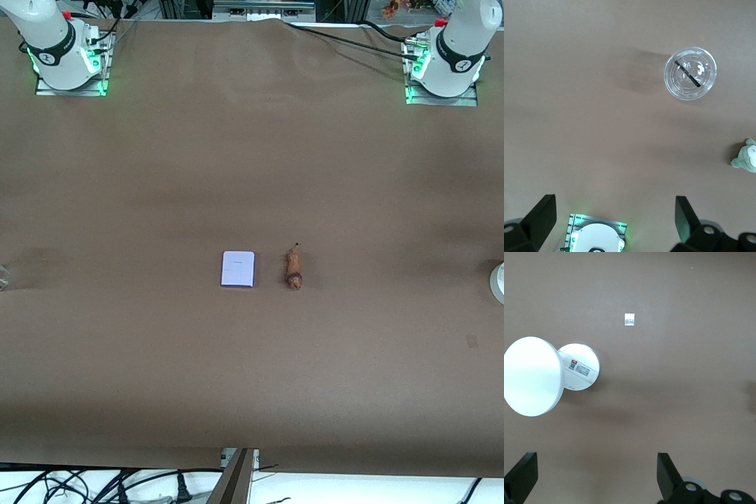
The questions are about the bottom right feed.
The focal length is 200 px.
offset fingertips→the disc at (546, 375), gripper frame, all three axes Left: 8cm, up: 6cm, forward: 12cm
